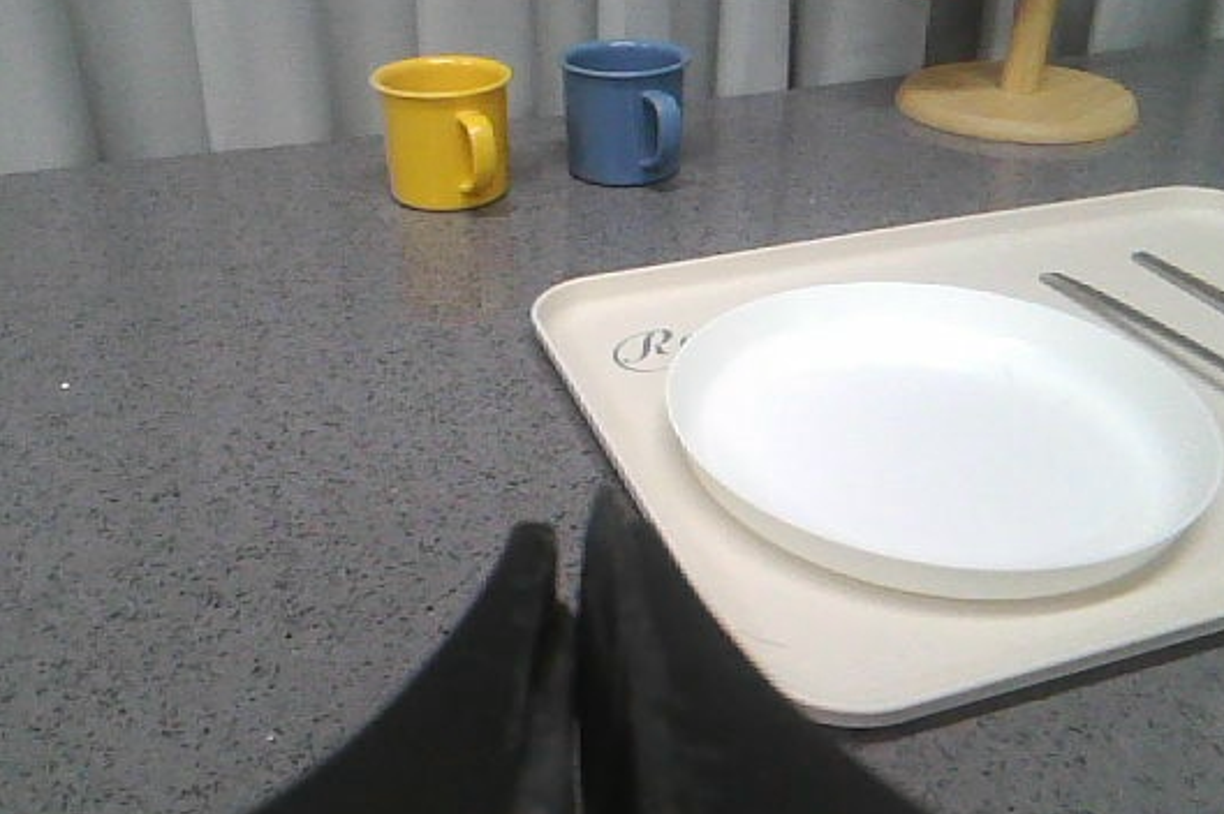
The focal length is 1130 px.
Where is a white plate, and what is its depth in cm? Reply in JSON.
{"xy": [928, 440], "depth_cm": 40.7}
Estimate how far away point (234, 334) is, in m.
0.500
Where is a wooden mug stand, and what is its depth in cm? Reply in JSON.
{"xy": [1028, 100], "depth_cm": 74.4}
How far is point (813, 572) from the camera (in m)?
0.348
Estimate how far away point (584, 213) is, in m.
0.619
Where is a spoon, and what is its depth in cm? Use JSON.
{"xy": [1084, 292], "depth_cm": 51.2}
